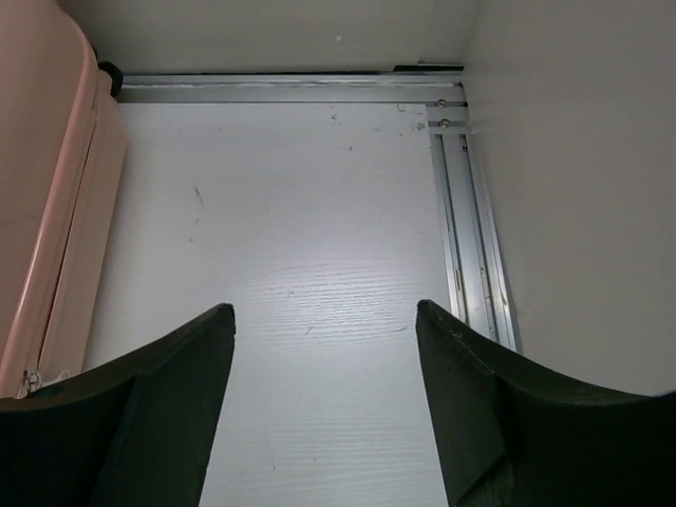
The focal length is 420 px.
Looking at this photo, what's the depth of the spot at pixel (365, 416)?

15.0 inches

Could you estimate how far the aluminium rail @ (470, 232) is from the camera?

17.5 inches

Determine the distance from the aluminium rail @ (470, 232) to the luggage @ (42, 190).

15.0 inches

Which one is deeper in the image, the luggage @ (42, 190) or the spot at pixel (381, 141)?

the spot at pixel (381, 141)

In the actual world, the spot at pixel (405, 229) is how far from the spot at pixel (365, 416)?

7.5 inches

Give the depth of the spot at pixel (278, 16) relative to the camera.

16.8 inches

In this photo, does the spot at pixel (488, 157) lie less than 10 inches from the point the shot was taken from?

no

